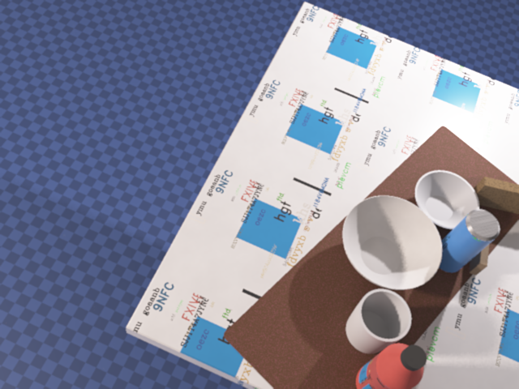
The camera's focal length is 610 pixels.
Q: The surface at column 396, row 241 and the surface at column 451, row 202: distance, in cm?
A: 14.1 centimetres
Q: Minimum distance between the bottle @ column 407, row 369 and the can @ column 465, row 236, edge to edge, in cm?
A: 19.8 centimetres
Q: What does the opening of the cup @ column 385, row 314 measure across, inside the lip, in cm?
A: 7.0 centimetres
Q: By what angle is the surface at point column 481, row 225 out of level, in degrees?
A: 0°
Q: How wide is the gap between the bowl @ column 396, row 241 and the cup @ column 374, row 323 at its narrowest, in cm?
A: 1.3 centimetres
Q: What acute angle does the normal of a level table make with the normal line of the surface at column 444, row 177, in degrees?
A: 52°
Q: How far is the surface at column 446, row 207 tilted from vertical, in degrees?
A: 90°
